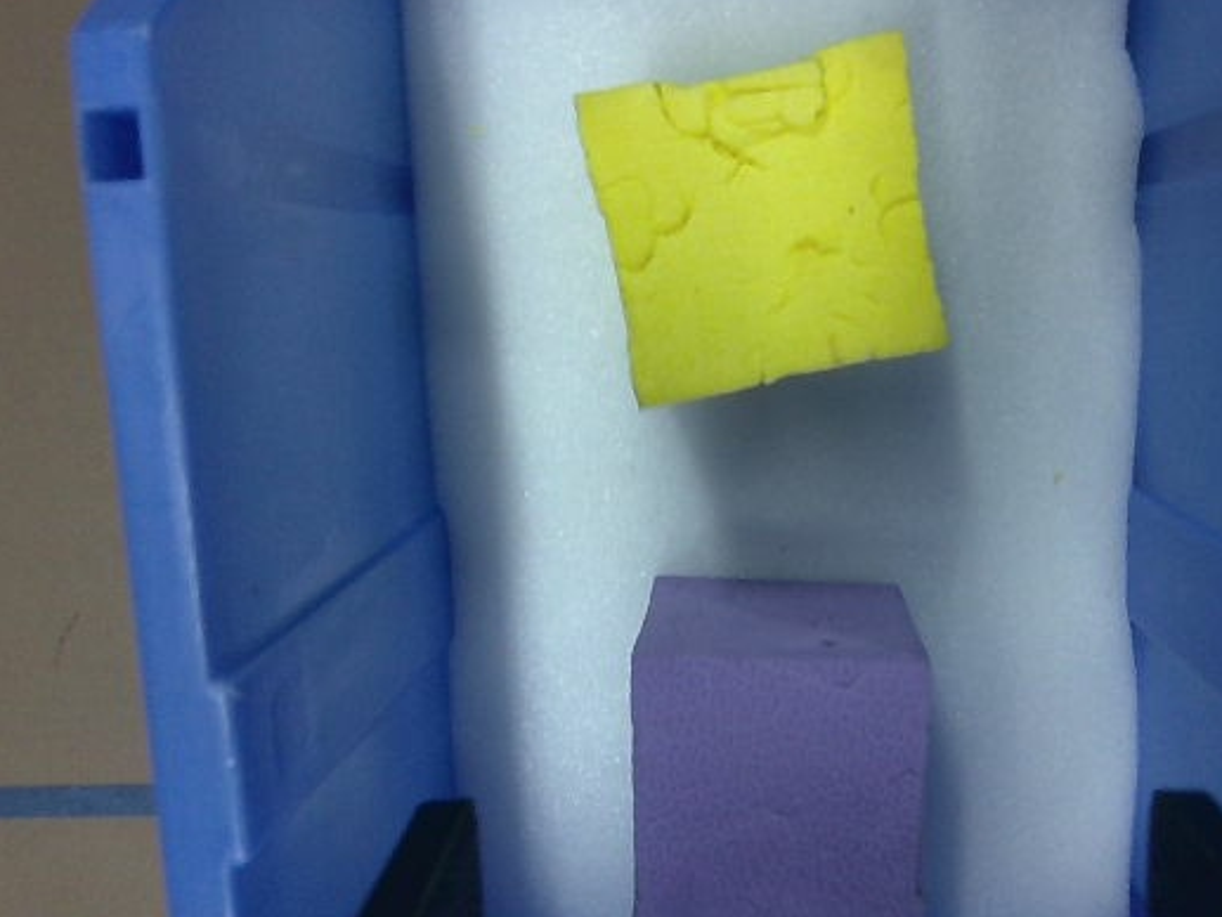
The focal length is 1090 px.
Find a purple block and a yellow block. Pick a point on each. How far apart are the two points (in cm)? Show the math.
Purple block: pixel (781, 759), depth ≈ 21.3 cm
Yellow block: pixel (762, 216), depth ≈ 21.0 cm
Offset in the image plane ≈ 10.5 cm
Depth offset = 21.3 - 21.0 = 0.3 cm
Distance = √(offset in the image plane² + depth offset²) = √(10.5² + 0.3²) = 10.5 cm
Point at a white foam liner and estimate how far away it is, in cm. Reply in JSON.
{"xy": [525, 145], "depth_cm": 24.5}
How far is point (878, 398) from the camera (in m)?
0.252
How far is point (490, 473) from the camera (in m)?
0.254
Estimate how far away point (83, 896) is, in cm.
30.6
